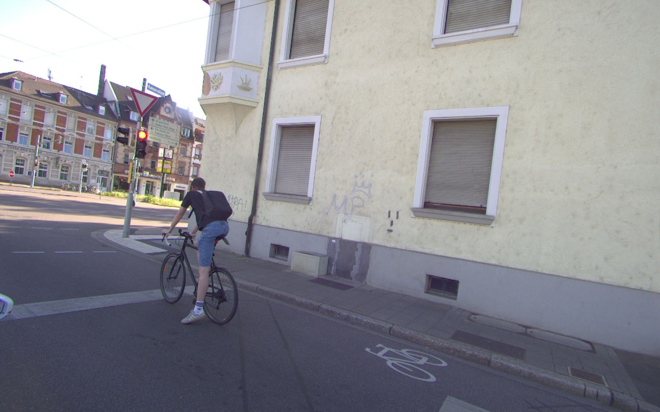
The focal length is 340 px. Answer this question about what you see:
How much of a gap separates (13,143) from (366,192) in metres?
56.5

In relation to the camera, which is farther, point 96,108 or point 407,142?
point 96,108

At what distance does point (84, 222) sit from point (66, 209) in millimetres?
5754

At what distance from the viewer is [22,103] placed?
44.5 metres

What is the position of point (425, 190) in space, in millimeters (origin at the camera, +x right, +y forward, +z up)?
(1910, 6877, 494)

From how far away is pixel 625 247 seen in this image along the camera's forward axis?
5133 mm

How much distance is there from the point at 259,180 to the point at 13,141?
2101 inches

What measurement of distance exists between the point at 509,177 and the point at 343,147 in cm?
346

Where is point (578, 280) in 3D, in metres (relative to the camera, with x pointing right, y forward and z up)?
(3.89, 5.36, -1.00)

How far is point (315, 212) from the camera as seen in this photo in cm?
806

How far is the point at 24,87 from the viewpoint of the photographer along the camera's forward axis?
45.8 m

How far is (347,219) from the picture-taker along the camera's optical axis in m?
7.64

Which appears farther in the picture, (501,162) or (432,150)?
(432,150)

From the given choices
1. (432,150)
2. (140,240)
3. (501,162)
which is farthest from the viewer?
(140,240)

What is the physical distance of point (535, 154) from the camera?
228 inches

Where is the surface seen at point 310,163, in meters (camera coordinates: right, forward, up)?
(-0.50, 8.25, 1.21)

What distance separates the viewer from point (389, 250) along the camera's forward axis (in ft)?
23.0

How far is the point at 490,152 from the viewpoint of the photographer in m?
6.32

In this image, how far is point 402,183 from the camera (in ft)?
23.1

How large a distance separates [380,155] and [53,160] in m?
57.4

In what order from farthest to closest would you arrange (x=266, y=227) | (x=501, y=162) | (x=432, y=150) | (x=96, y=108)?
(x=96, y=108) > (x=266, y=227) > (x=432, y=150) > (x=501, y=162)

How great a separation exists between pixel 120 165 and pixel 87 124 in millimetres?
7251

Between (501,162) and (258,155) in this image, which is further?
(258,155)
